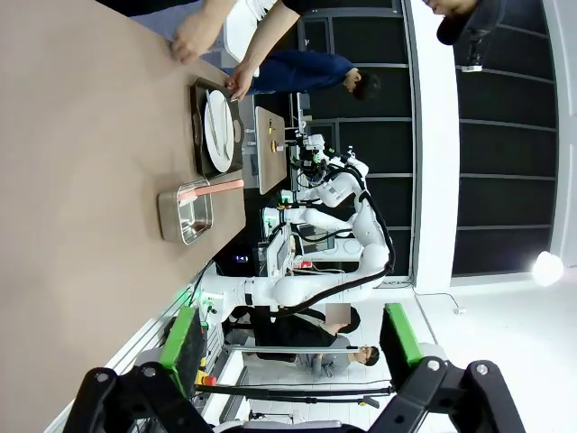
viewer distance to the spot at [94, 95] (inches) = 17.0
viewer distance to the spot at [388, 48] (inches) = 148.0
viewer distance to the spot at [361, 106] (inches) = 160.6
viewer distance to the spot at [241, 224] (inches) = 49.1
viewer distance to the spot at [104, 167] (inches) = 18.6
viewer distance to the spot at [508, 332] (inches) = 118.5
